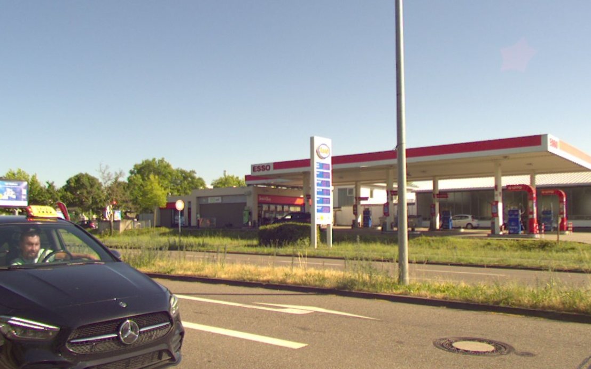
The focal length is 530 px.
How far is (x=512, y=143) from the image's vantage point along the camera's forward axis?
33193mm

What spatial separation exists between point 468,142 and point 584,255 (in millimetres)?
12613

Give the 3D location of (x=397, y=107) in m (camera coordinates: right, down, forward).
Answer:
(1.87, -1.39, 10.09)

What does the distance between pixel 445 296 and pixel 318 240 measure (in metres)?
24.3

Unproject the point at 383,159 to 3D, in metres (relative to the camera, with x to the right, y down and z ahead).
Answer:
(6.15, -1.68, 38.32)

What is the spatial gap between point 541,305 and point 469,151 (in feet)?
91.3

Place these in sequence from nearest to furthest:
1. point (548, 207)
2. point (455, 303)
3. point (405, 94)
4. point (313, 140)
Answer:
point (455, 303) → point (405, 94) → point (313, 140) → point (548, 207)

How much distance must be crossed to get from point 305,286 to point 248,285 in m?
1.39

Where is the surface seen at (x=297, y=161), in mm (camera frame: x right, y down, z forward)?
(110, -1769, 42820)

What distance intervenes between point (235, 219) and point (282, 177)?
11362 millimetres

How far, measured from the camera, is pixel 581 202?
5180 centimetres

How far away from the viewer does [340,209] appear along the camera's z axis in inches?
2664

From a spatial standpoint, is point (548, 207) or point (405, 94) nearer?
point (405, 94)

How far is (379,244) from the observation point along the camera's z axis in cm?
3397

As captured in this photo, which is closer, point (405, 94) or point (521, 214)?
point (405, 94)

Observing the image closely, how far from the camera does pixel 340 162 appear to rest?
4046cm

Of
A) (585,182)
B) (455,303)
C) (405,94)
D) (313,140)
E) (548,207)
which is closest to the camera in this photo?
(455,303)

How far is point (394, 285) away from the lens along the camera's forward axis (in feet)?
31.6

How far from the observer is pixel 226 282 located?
1141cm

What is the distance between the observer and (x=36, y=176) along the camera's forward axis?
225 feet

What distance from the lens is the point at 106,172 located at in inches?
1793

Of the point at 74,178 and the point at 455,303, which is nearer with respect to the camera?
the point at 455,303

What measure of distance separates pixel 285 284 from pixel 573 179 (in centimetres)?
5233
